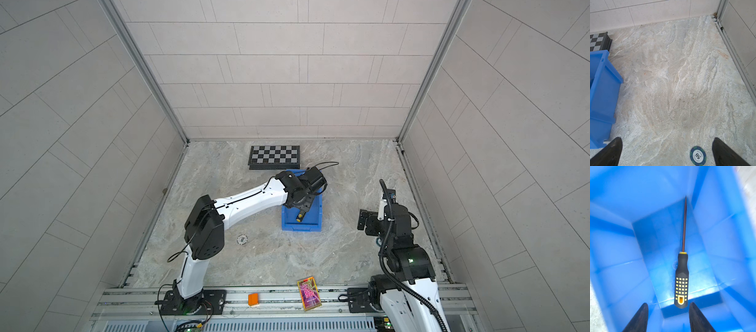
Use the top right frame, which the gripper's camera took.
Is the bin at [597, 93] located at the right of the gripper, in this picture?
No
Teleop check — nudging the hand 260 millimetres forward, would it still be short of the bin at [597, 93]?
No
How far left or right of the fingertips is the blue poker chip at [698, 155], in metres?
0.082 metres to the right to line up with the blue poker chip at [698, 155].
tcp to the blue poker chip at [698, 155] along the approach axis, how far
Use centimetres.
About 7.6 centimetres, forward only.
